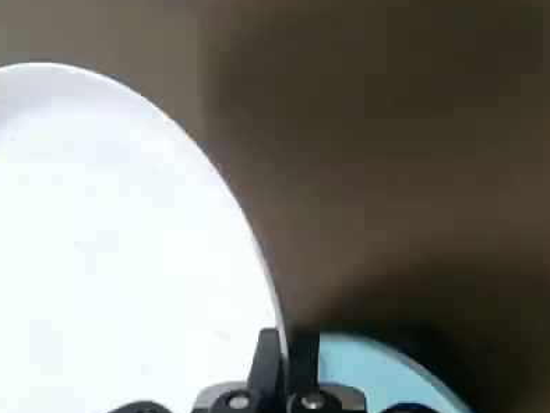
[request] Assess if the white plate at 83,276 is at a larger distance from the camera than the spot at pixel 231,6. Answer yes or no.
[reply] no
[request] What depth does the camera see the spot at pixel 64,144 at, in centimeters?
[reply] 17.8 centimeters
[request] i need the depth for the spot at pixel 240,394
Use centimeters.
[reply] 11.5 centimeters
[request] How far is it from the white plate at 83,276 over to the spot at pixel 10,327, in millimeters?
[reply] 37 millimeters
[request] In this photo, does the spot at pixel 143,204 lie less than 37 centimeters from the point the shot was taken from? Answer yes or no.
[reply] yes
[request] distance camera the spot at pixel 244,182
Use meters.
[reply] 0.378 meters
